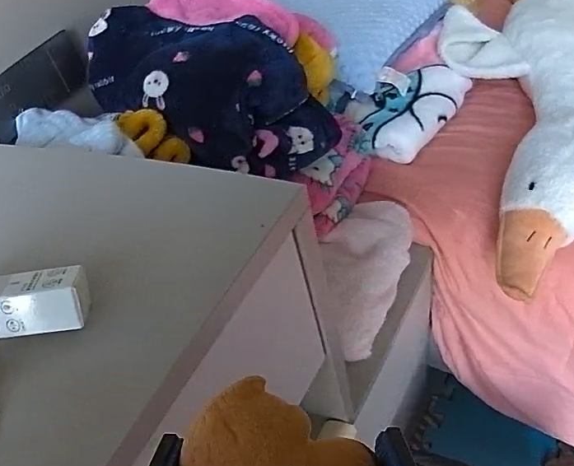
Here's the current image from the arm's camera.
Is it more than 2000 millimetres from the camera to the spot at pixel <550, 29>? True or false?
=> false
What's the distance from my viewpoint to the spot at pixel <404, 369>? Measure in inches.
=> 27.4 inches
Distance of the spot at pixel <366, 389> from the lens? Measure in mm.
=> 562 millimetres
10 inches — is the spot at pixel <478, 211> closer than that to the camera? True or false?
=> false
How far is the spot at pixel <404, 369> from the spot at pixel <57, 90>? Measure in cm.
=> 64.0 centimetres
